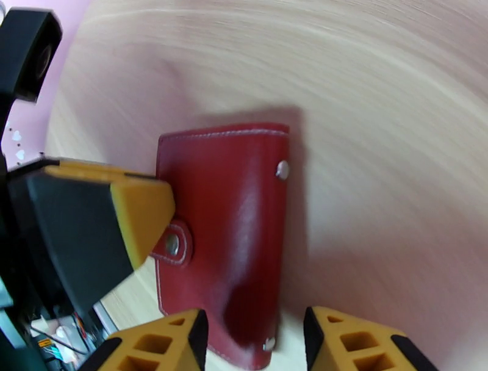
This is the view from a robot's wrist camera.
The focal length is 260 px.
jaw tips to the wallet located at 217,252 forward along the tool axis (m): 0.021
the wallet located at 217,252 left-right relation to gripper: left
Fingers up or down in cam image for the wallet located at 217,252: up
